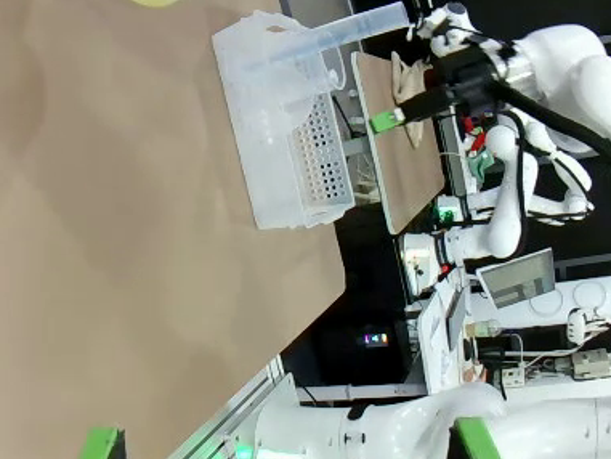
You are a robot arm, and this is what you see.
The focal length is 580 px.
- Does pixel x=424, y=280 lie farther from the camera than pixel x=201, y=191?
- Yes.
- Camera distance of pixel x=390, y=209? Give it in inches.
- About 72.8in.
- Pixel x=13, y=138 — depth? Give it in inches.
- About 16.4in.
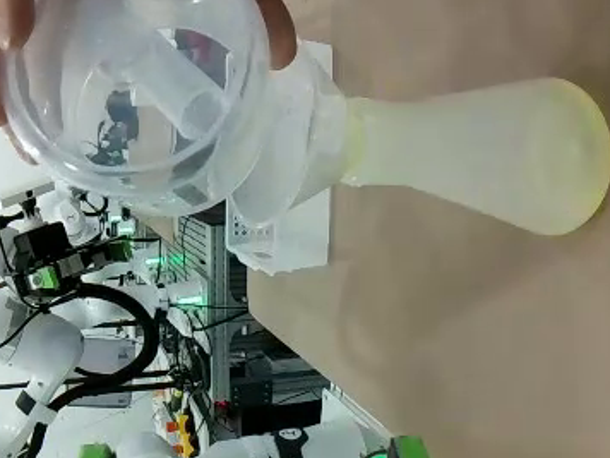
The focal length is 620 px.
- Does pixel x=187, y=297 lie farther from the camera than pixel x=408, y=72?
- Yes.
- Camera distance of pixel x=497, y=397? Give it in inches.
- About 18.5in.
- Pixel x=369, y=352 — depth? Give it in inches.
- About 26.4in.
